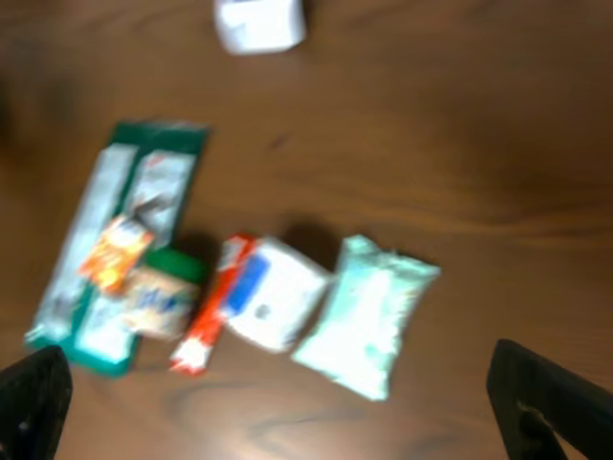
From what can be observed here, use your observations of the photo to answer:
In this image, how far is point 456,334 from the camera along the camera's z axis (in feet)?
1.297

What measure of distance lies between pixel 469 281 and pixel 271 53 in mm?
354

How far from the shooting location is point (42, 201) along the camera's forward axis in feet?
1.729

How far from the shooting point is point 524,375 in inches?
3.38

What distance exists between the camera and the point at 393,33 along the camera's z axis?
0.490 meters

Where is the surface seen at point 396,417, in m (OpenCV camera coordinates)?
(0.082, 0.171, 0.386)

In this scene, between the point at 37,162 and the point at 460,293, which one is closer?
the point at 460,293

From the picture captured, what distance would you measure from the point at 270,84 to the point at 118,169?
0.710 feet

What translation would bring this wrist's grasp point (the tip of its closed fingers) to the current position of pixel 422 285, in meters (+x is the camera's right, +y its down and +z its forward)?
(0.114, 0.017, 0.297)

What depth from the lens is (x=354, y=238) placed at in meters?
0.419

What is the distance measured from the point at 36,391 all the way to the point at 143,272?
339mm

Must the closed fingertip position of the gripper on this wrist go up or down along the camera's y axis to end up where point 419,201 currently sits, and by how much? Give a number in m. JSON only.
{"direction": "up", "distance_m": 0.064}

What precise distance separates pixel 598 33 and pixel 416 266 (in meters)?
0.306

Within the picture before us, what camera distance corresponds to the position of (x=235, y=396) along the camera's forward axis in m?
0.418

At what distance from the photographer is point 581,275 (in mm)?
389

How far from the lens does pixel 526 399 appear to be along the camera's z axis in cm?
8.5

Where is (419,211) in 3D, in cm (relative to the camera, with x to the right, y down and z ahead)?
(11.4, -1.9, 43.1)

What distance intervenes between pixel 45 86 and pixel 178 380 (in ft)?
1.559

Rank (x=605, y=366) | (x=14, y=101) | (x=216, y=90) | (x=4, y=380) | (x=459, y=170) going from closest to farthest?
(x=4, y=380), (x=605, y=366), (x=459, y=170), (x=216, y=90), (x=14, y=101)

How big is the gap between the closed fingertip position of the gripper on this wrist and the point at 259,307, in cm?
26.9

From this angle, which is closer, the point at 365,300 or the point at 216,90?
the point at 365,300

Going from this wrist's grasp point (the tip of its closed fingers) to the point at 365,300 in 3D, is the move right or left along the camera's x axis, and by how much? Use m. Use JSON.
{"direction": "right", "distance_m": 0.062}

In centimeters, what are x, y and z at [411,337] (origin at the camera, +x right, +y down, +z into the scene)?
(9.9, 10.2, 40.1)

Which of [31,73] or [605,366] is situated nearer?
[605,366]

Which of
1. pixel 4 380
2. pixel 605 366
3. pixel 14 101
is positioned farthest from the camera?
pixel 14 101

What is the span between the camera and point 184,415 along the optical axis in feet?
1.384

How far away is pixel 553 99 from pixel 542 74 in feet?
0.099
